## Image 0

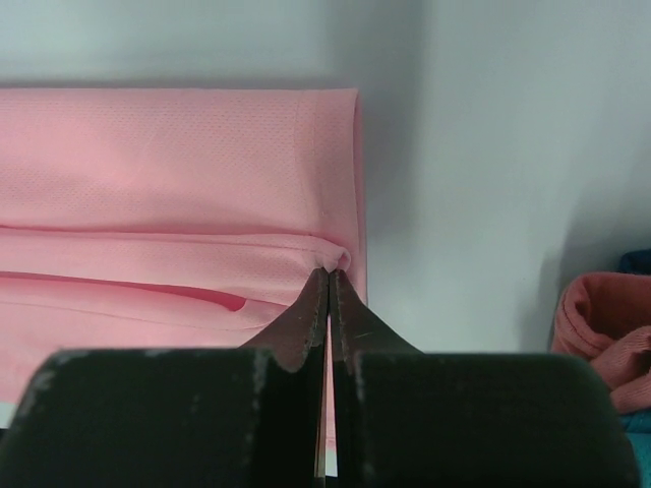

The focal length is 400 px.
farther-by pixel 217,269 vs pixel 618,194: 0.034m
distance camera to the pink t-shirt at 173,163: 0.149m
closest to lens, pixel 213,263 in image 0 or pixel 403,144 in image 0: pixel 403,144 in image 0
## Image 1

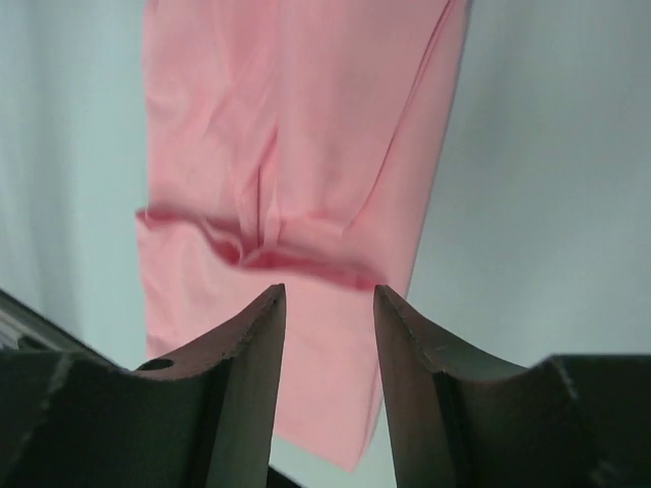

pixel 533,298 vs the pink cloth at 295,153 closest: pixel 533,298
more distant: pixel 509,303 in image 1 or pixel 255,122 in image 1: pixel 255,122 in image 1
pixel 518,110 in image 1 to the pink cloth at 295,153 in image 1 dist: 0.139m
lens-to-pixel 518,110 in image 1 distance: 0.207m
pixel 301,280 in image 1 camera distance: 0.295m
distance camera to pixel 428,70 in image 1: 0.221m
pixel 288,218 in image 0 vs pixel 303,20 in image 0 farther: pixel 288,218 in image 0
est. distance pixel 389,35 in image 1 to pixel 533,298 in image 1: 0.176m
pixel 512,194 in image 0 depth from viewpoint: 0.139m
